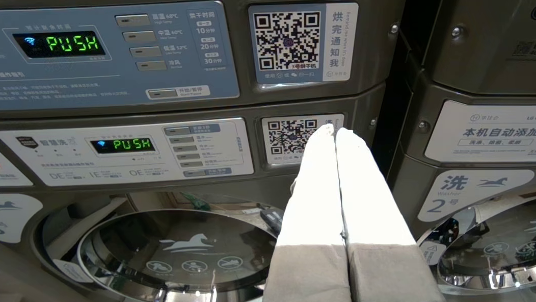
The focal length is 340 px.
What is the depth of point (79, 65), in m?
0.32
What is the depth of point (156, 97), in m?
0.35
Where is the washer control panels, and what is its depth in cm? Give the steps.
Pixel: (120, 147)
Opposite edges: (22, 159), (248, 146)
Size in the image = sqrt((248 - 22)**2 + (159 - 146)**2) = 226 px
Physical size ~ 28.5 cm
Distance from the camera = focal length * physical size / size in the image = 340 * 28.5 / 226 = 42.9 cm
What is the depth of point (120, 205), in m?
0.53
